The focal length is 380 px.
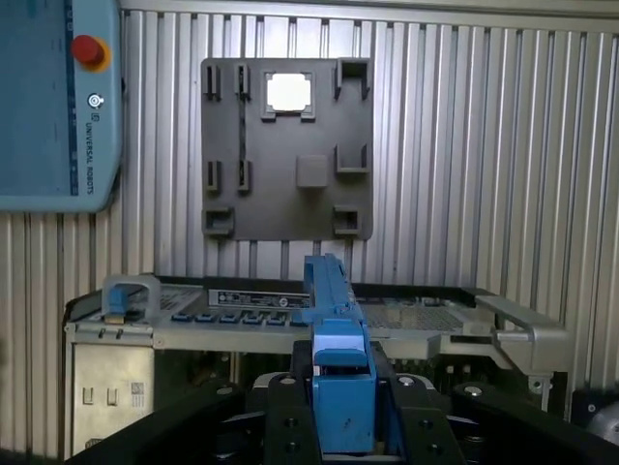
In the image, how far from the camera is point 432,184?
470mm

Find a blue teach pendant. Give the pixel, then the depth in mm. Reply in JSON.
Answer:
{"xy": [48, 117], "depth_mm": 421}

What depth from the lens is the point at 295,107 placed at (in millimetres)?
441

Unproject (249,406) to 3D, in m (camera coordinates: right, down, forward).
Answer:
(-0.016, 0.046, 0.103)

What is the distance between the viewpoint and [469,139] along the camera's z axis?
1.531 ft

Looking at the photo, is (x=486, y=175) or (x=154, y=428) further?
(x=486, y=175)

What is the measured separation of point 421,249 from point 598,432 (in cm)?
32.6

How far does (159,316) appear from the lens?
1.090ft

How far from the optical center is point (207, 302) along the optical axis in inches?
17.51

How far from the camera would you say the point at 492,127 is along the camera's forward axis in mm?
467

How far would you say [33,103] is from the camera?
42.1 cm

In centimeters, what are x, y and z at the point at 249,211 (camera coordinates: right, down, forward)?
(-7.2, -3.0, 46.0)

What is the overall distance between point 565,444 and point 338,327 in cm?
6.8

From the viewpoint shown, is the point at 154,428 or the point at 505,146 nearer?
the point at 154,428

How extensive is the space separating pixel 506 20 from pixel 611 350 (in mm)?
434

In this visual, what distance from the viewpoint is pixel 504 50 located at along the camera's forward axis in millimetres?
464

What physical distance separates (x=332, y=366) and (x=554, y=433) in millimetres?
59

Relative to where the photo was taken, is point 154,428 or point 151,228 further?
point 151,228
